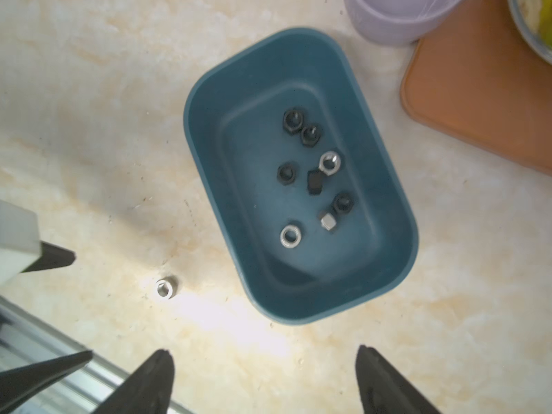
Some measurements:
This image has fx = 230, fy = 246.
Prompt: Which is more close to camera, the point at (309,48) or the point at (13,199)?
Response: The point at (309,48)

Prompt: Depth estimate for the point at (457,215), please. Report lengths in millimetres.
Response: 262 mm

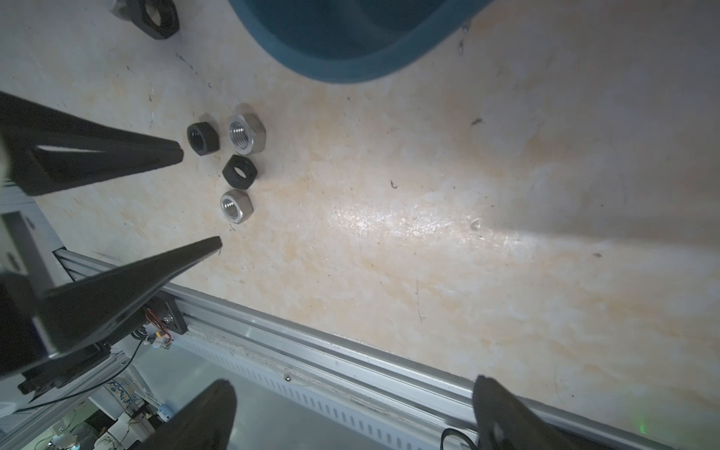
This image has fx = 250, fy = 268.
Prompt: Which is more close to camera, the point at (525,340) or the point at (513,152)?
Response: The point at (513,152)

Prompt: Depth estimate for the point at (172,201), please. Report lengths in millimetres.
Response: 266 mm

